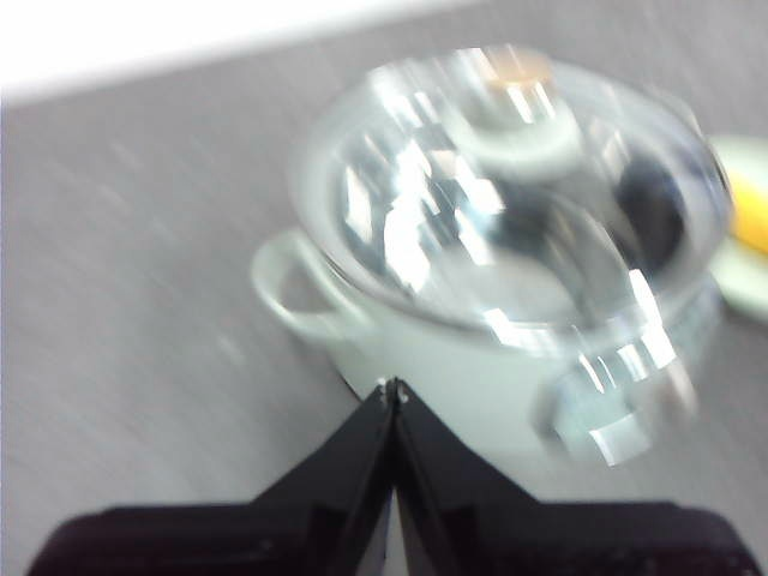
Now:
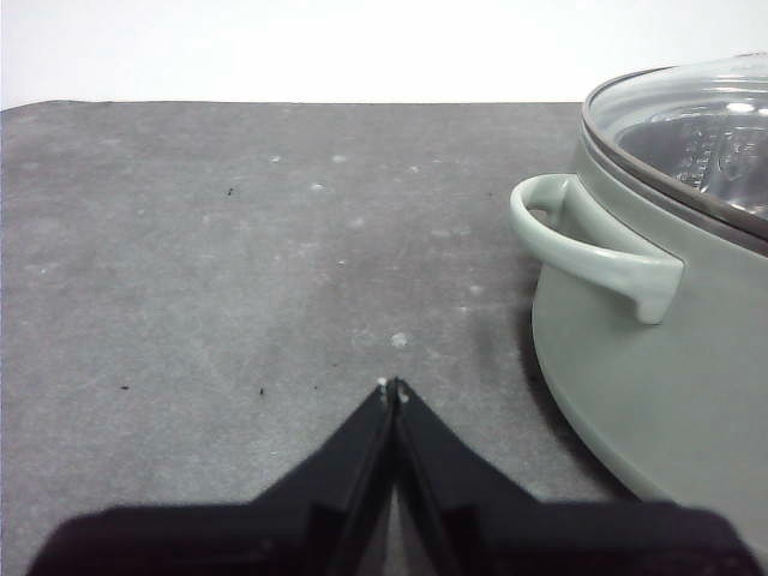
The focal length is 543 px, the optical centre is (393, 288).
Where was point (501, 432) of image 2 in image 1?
[315, 404]
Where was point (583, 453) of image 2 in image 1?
hidden
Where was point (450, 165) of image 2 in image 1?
[236, 140]
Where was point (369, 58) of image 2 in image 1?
[122, 24]
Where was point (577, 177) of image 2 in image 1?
[305, 245]
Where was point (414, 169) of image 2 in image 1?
[203, 154]
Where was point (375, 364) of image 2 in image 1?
[212, 377]
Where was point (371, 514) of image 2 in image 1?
on the gripper
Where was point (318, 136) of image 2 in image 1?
[97, 130]
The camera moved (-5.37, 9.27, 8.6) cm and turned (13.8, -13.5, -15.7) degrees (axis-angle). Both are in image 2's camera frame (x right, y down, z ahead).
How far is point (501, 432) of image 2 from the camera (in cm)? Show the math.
In image 1: (315, 404)
Lens distortion: small
Without the rotation = (315, 404) rotated by (-13.8, 13.5, 15.7) degrees = (392, 537)
Parallax in x = 392 - 501 = -109 px
Pixels from centre = 392 - 393 = -1 px
Depth = (focal length * move right - pixels from centre * move ahead) / parallax = (543 * (-5.37) - (-1) * 8.6) / (-109) = (-2915.91 - (-8.6)) / (-109) = -2907.31 / (-109) = 26.7 cm
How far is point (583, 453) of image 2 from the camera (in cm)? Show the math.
In image 1: hidden, so can't triangulate
Estimated depth ~ 26.1 cm
